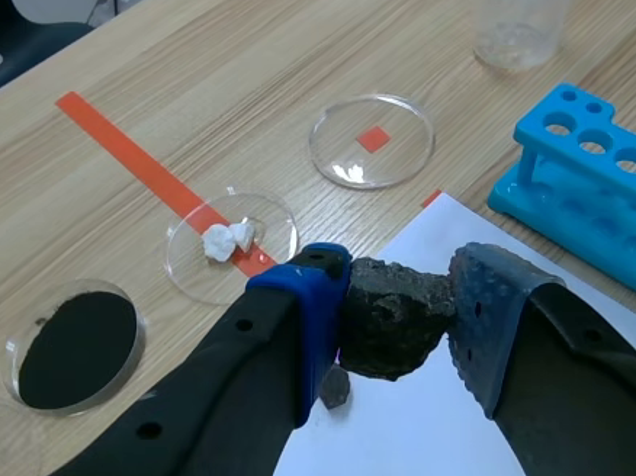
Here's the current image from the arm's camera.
[request] What depth does the camera see the black streak plate at pixel (79, 349) at?
A) 245 mm
B) 345 mm
[reply] B)
[request] In this photo, does the dark mineral at pixel (388, 333) lie less than 210 mm from the point the shot was taken from?
A) Yes
B) No
[reply] A)
[request] Depth to the point at (343, 234), please.
A) 730 mm
B) 1431 mm
C) 190 mm
D) 373 mm
[reply] D)
[request] What is the distance between the camera and the point at (349, 103)?
A) 442 mm
B) 891 mm
C) 219 mm
[reply] A)
